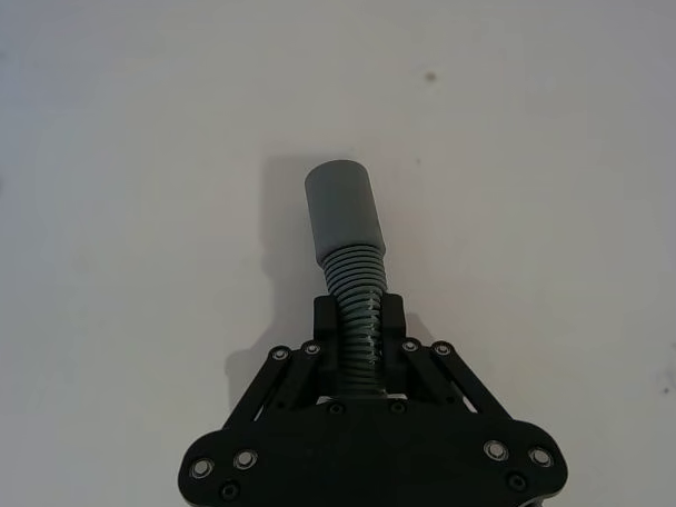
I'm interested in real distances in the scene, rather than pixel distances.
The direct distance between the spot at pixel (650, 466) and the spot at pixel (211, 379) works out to 16.9 centimetres.
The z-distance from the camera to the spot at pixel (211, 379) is 18.0 centimetres.
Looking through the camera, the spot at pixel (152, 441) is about 17.7 centimetres away.
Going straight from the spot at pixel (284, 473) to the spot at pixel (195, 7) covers 25.2 centimetres.
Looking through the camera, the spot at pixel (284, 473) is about 10.0 centimetres away.
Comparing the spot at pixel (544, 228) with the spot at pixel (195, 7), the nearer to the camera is the spot at pixel (544, 228).
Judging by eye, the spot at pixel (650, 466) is 15.6 centimetres from the camera.
